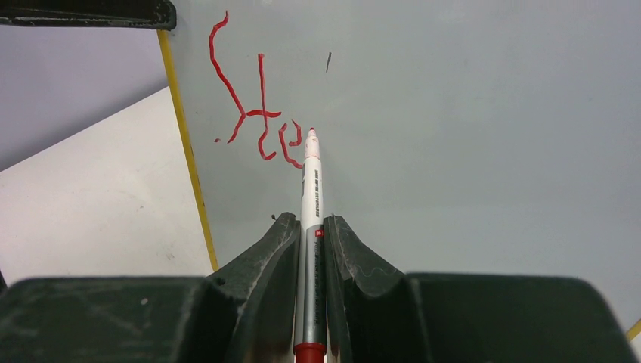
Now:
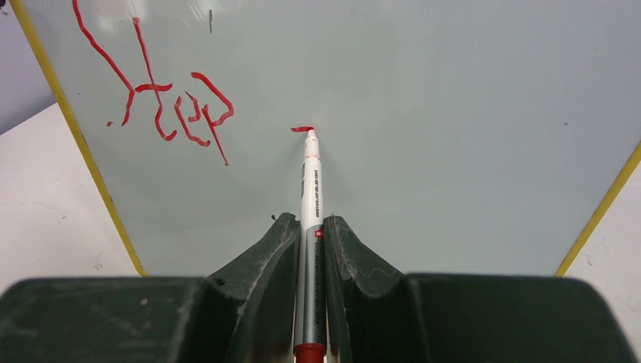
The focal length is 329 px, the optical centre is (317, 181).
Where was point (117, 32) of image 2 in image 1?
[242, 64]
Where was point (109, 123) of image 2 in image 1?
[217, 140]
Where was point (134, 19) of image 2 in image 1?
[259, 55]
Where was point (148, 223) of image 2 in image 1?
[230, 228]
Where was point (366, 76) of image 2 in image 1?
[466, 122]
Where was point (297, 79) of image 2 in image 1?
[399, 119]
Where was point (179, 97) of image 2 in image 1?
[285, 124]
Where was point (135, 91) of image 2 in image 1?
[246, 115]
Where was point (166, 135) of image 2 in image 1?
[266, 155]
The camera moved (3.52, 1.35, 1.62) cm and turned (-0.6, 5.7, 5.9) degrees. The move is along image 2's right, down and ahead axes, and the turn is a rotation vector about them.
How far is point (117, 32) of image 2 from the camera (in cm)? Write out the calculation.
Same point in image 1: (242, 64)
Lens distortion: small
Without the rotation = (242, 64) rotated by (0.6, -5.7, -5.9) degrees = (194, 67)
Shift in x = 194 - 117 = 77 px
Pixels from centre = 194 - 317 = -123 px
Depth = (focal length · move right - pixels from centre · move ahead) / shift = (329 · 3.52 - (-123) · 1.62) / 77 = (1158.08 - (-199.26)) / 77 = 1357.34 / 77 = 17.6 cm
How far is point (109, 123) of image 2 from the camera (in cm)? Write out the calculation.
Same point in image 1: (217, 140)
Lens distortion: small
Without the rotation = (217, 140) rotated by (0.6, -5.7, -5.9) degrees = (176, 148)
Shift in x = 176 - 109 = 67 px
Pixels from centre = 176 - 317 = -141 px
Depth = (focal length · move right - pixels from centre · move ahead) / shift = (329 · 3.52 - (-141) · 1.62) / 67 = (1158.08 - (-228.42)) / 67 = 1386.5 / 67 = 20.7 cm
